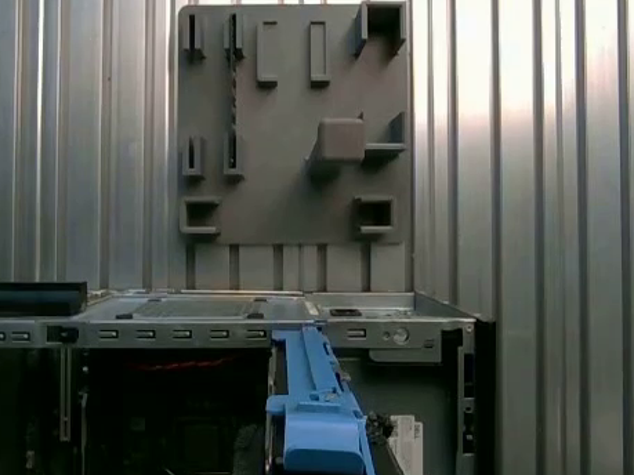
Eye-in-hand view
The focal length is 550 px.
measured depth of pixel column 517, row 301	20.1 inches
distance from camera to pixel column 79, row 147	19.0 inches
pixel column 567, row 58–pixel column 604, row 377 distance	11.6 inches
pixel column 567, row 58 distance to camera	20.3 inches
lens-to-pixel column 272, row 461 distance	5.0 inches
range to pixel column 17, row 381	18.0 inches
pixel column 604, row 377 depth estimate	20.3 inches
